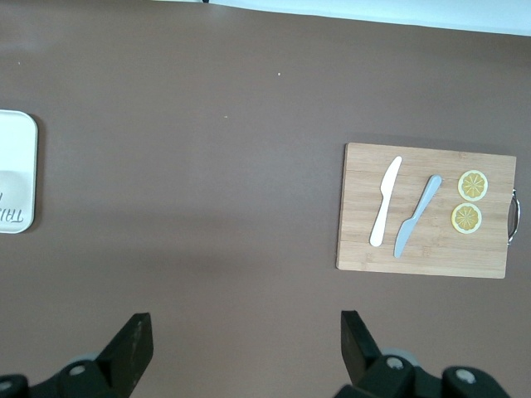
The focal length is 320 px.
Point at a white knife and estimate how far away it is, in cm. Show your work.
Pixel: (387, 182)
Opposite edges: (373, 246), (394, 159)
Size in the image = √((394 − 373)² + (246 − 159)²) = 89 px
True size ≈ 16.6 cm
Distance from the camera = focal length × true size / size in the image = 320 × 16.6 / 89 = 59.7 cm
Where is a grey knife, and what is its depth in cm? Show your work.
Pixel: (434, 182)
Opposite edges: (394, 252), (437, 175)
Size in the image = √((437 − 394)² + (252 − 175)²) = 88 px
True size ≈ 16.6 cm
Distance from the camera = focal length × true size / size in the image = 320 × 16.6 / 88 = 60.4 cm
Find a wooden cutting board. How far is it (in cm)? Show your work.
Pixel: (437, 250)
Opposite edges: (341, 205), (507, 219)
Size in the image = √((507 − 341)² + (219 − 205)²) = 167 px
True size ≈ 32.5 cm
Distance from the camera = focal length × true size / size in the image = 320 × 32.5 / 167 = 62.3 cm
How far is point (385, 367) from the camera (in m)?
0.101
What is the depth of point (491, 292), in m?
0.626
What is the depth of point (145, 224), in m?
0.594
